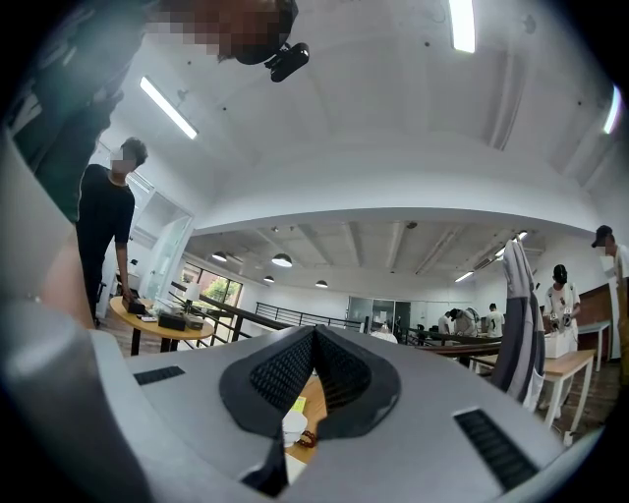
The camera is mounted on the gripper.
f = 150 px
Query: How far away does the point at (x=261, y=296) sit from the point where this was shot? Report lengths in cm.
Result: 757 cm
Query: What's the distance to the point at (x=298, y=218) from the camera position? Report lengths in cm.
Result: 173 cm
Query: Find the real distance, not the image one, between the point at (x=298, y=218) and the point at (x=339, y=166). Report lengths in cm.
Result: 89 cm
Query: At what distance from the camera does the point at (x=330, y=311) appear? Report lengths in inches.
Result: 249 in
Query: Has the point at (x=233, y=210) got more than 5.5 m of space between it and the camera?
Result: no
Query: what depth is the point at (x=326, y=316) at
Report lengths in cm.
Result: 627 cm
